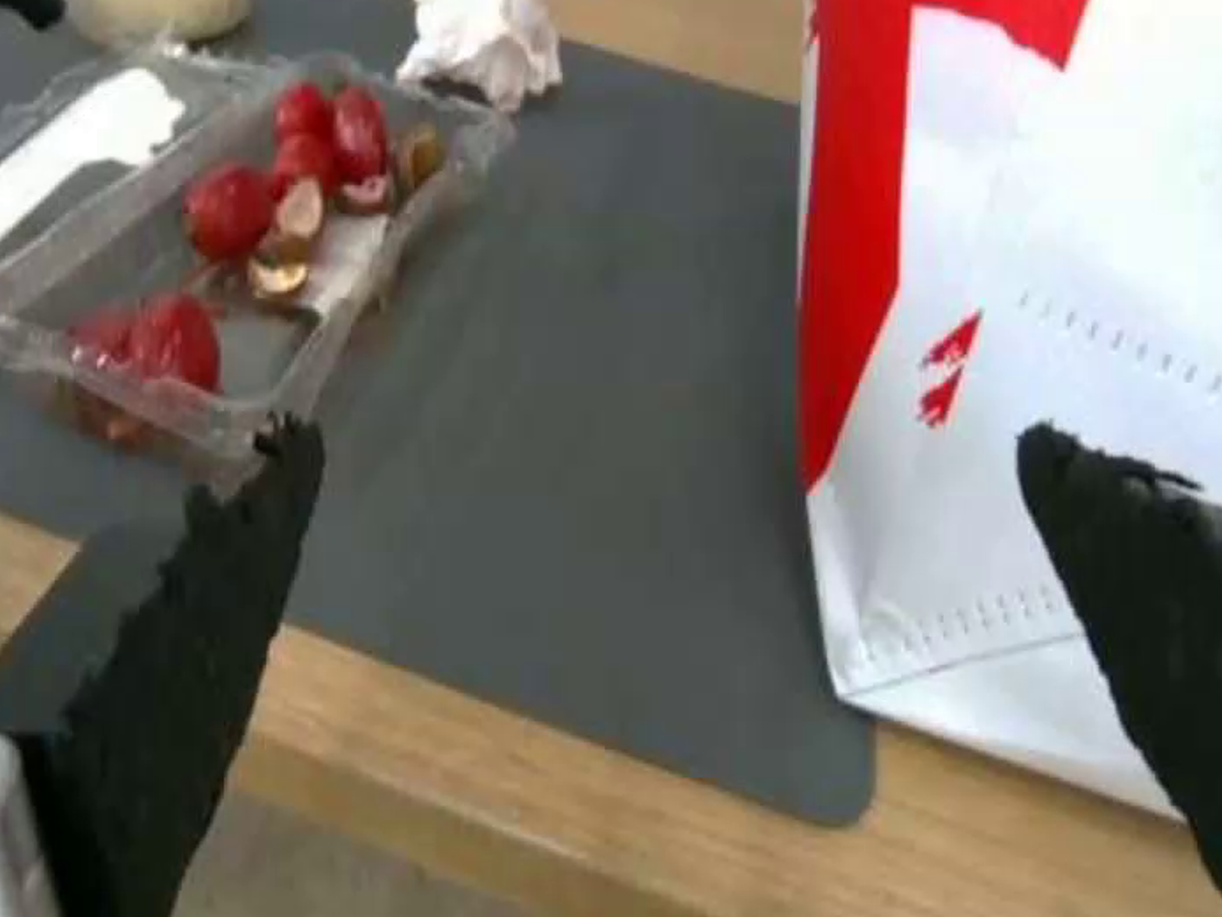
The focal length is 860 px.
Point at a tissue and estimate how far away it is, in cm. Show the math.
Position in the image: (484, 23)
Edges: (417, 22), (558, 53)
Span in pixels = sqrt((558 - 417)^2 + (53 - 22)^2) = 144 px
True span ≈ 7.7 cm
Depth = focal length * true span / span in pixels = 860 * 7.7 / 144 = 46.0 cm
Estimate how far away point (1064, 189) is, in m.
0.173
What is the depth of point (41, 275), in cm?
27.4
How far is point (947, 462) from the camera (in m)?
0.202
